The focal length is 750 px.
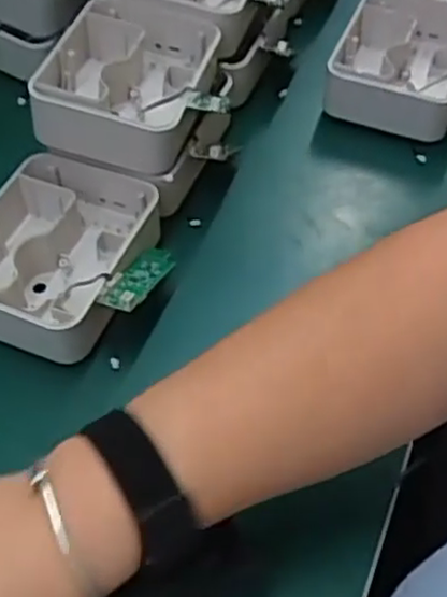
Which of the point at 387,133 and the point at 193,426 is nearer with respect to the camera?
the point at 193,426

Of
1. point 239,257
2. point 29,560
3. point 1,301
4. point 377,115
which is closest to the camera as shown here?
point 29,560

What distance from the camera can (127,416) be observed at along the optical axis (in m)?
0.309

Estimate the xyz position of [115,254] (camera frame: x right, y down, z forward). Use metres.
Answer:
(-0.071, -0.029, 0.492)

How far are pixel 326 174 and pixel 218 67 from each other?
0.110m

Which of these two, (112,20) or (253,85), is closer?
(112,20)

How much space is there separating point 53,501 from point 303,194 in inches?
12.24

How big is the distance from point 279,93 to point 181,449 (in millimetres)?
378

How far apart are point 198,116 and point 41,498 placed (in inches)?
11.34

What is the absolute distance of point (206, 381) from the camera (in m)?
0.310

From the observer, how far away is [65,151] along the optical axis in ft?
1.598

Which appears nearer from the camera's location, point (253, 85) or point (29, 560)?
point (29, 560)

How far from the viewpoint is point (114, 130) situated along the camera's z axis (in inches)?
18.32

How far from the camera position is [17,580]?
0.277 m

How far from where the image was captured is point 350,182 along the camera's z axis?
0.546m

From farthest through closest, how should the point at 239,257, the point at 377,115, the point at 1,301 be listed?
the point at 377,115 → the point at 239,257 → the point at 1,301

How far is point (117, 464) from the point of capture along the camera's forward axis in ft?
0.963

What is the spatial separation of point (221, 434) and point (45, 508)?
0.073 m

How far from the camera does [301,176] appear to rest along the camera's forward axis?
1.766 feet

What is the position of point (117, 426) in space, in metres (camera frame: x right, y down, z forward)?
(-0.043, 0.052, 0.306)

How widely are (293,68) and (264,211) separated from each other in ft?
0.546

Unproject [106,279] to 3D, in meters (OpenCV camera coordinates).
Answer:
(-0.068, -0.011, 0.438)

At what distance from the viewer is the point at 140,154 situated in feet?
1.562
